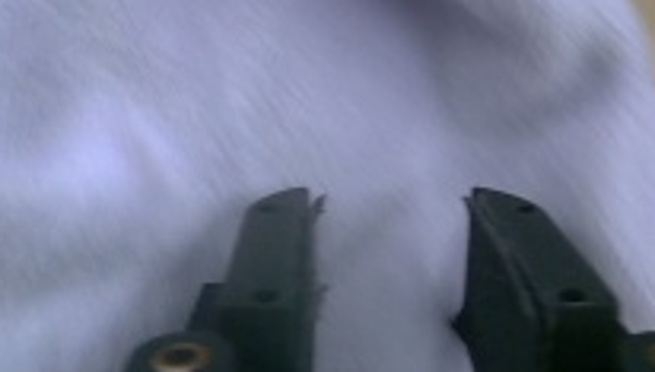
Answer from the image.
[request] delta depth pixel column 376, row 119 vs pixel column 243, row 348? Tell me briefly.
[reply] Just about 5.3 cm.
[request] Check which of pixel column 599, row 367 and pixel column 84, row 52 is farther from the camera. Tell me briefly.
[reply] I think pixel column 84, row 52.
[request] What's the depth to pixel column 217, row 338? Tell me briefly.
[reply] Maybe 7.0 cm.
